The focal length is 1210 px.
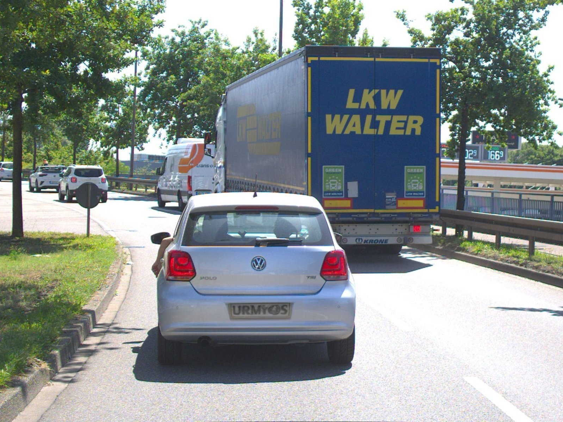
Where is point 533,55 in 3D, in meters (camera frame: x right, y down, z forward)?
(5.71, -3.50, 27.25)

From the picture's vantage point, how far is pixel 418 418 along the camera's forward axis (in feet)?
25.8

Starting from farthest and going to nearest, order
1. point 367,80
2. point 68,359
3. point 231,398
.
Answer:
point 367,80, point 68,359, point 231,398

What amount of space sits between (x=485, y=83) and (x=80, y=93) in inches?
368

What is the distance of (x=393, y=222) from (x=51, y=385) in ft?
51.8

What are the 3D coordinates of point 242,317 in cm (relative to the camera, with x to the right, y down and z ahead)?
(-30, 83, 948)

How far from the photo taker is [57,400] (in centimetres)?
851

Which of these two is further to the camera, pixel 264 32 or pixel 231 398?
pixel 264 32

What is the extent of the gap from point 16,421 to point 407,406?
267cm

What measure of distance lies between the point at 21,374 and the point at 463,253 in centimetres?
1675

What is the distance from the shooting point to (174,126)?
66.1 m

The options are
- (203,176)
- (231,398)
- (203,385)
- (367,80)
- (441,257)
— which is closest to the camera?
(231,398)

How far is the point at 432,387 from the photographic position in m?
9.12

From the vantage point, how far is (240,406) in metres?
8.29

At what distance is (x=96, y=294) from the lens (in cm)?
1424

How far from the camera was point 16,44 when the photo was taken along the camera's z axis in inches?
621

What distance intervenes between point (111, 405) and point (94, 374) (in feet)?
4.64

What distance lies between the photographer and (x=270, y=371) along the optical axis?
32.0 ft

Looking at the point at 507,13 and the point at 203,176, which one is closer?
the point at 507,13

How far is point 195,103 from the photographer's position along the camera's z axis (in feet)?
210

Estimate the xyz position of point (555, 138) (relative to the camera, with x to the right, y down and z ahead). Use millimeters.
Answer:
(6612, -1742, 28999)

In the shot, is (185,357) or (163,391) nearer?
(163,391)

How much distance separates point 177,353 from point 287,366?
920mm
